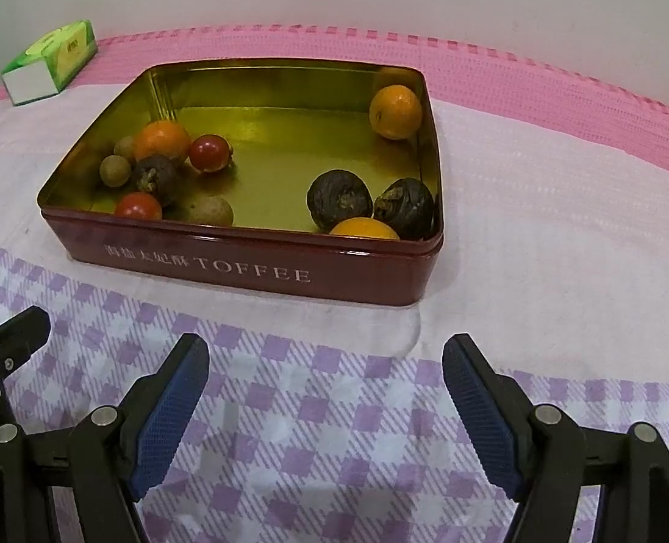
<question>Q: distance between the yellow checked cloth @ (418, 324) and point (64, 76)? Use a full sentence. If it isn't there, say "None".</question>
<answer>None</answer>
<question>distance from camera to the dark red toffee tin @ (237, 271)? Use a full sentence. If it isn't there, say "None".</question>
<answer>In camera coordinates, the dark red toffee tin @ (237, 271) has a depth of 19.7 cm.</answer>
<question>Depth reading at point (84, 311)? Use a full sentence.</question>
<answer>Point (84, 311) appears at a camera distance of 20.0 cm.</answer>
